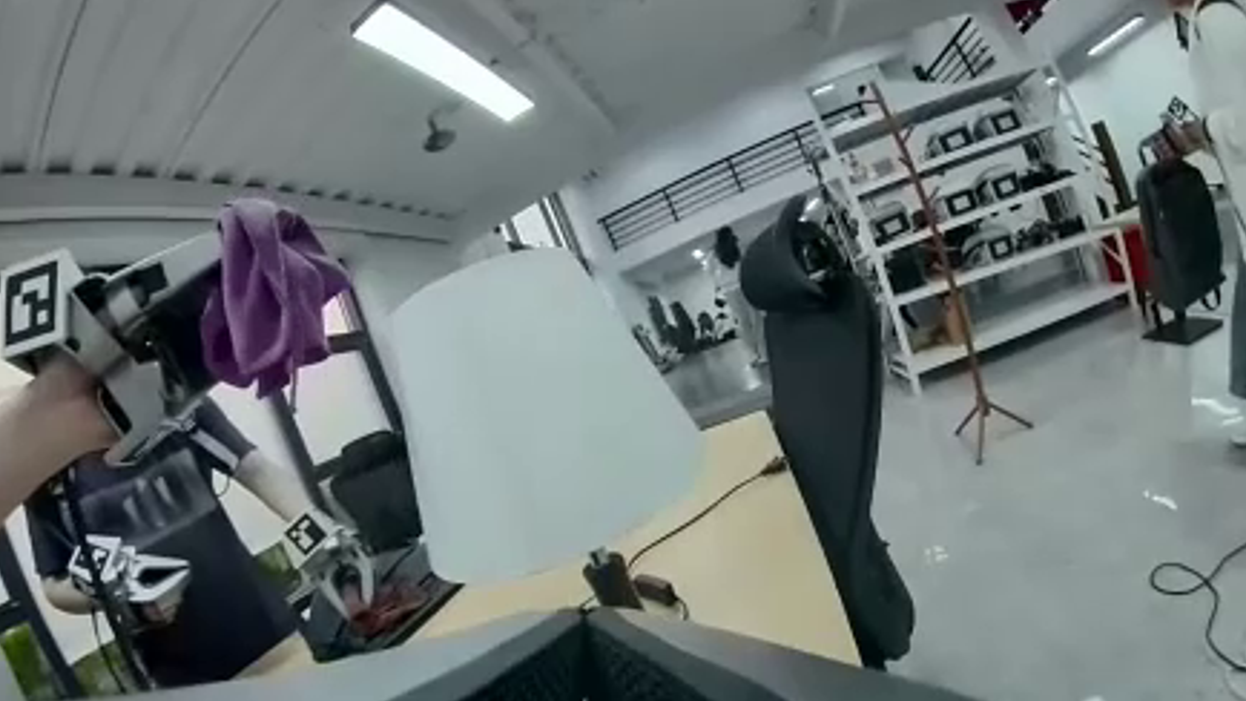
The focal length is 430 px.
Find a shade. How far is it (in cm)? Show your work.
Pixel: (521, 403)
Edge pixels: (454, 274), (590, 547)
Size in the image = sqrt((590 - 454)^2 + (547 - 274)^2) = 305 px
Actual size: about 16.7 cm
Distance from the camera = focal length * actual size / size in the image = 430 * 16.7 / 305 = 23.5 cm
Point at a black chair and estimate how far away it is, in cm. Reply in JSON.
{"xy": [839, 392], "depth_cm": 55.6}
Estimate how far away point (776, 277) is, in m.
0.620
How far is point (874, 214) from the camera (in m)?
2.589
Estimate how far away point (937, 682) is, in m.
0.784
